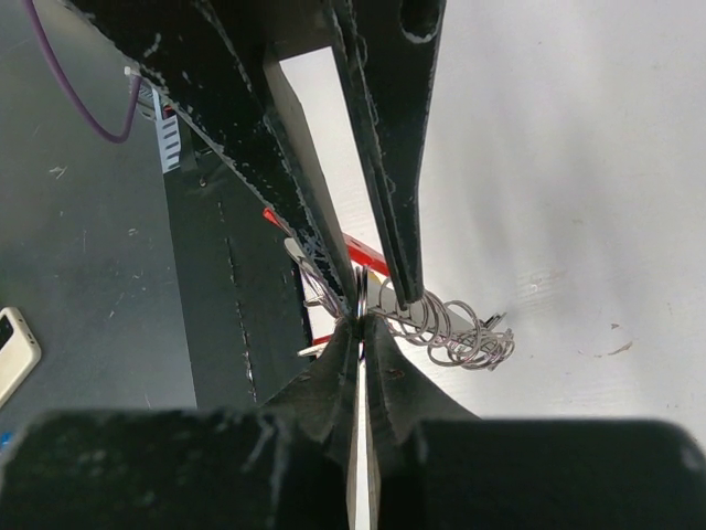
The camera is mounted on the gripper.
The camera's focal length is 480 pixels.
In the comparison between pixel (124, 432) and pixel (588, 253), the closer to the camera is pixel (124, 432).
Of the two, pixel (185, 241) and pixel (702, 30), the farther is pixel (185, 241).
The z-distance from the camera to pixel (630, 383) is 321 mm.
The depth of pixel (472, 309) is 366 mm.
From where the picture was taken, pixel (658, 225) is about 323 mm away.
